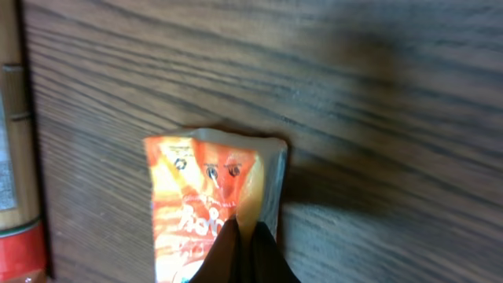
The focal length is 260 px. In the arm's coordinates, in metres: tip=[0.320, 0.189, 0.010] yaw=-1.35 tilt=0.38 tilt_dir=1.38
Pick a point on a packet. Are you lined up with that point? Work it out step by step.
Packet: at (217, 169)
Where the gripper would land: (248, 234)
Gap right in the image ≈ -0.015 m
Gap up in the image ≈ 0.022 m
Image right, in the arm's axes = (cos(yaw), sin(yaw)) = (cos(-1.35), sin(-1.35)) = (0.219, -0.976)
Image up, in the arm's axes = (-sin(yaw), cos(yaw)) = (0.976, 0.219)
Move = gap right · image right + gap up · image up = -0.015 · (0.219, -0.976) + 0.022 · (0.976, 0.219) = (0.018, 0.019) m
New position = tip + move = (0.320, 0.189) + (0.018, 0.019) = (0.338, 0.208) m
Length of the move = √(0.018² + 0.019²) = 0.026 m
Lined up (within 0.02 m)? 0.026 ≥ 0.02, so no
